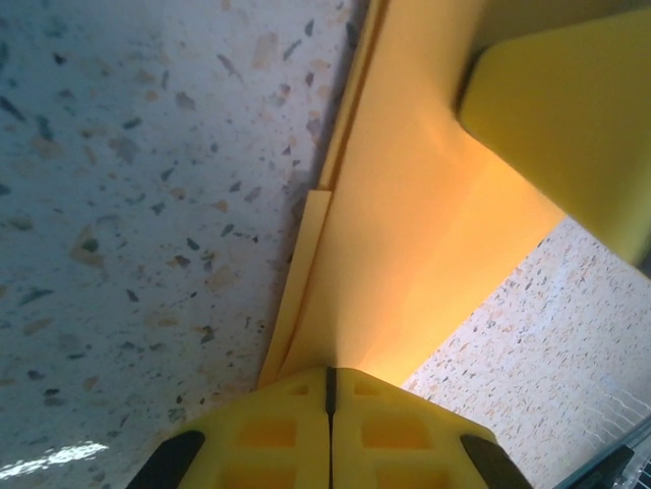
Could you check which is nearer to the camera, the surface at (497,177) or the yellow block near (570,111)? the yellow block near (570,111)
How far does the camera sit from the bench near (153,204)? 2.2 inches
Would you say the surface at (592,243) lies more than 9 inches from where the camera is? no
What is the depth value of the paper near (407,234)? 3.4 inches
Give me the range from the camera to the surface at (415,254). 3.6 inches
